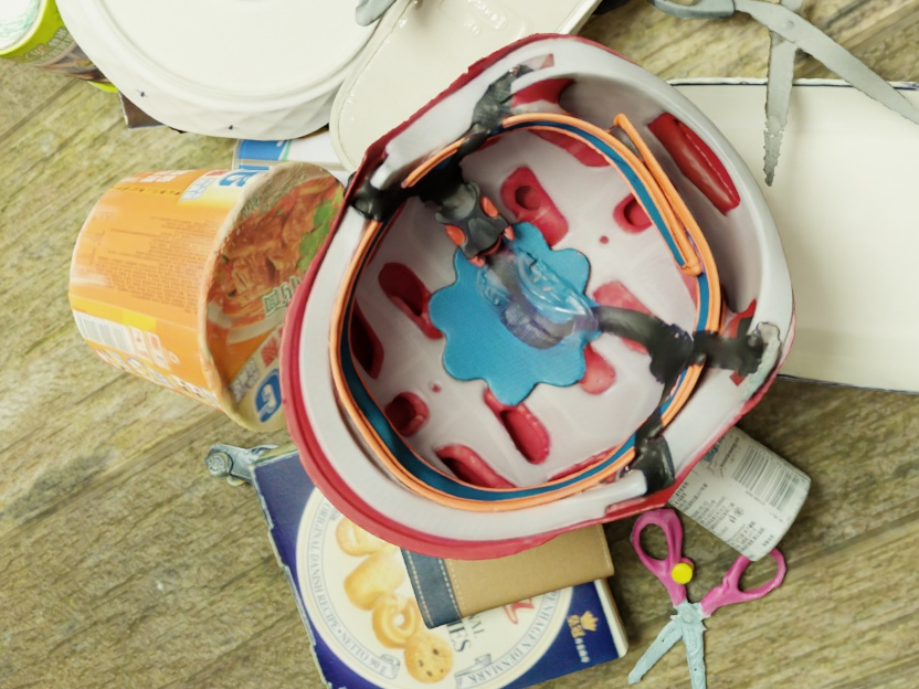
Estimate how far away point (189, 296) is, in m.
0.526
